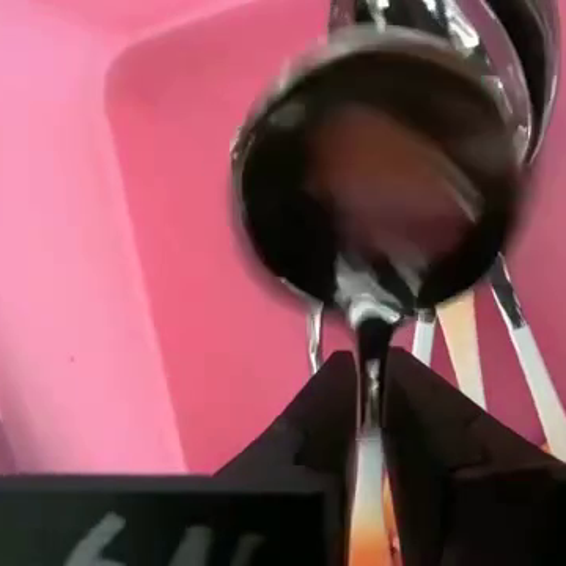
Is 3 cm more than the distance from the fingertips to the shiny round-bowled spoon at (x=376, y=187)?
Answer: no
